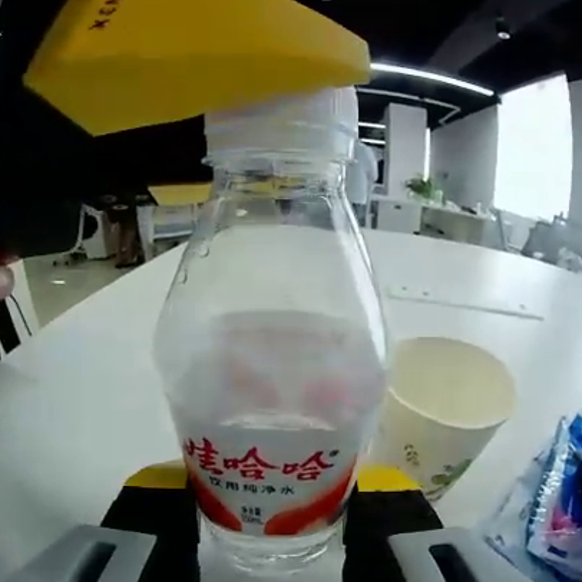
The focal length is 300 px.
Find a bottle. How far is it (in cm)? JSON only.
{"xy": [270, 347], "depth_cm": 5.6}
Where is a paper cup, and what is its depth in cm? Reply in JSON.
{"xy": [450, 396], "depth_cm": 14.2}
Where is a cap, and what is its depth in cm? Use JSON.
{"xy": [285, 128], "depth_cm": 4.6}
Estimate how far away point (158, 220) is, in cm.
252.5
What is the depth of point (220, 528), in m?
0.08
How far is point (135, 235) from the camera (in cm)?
306.2
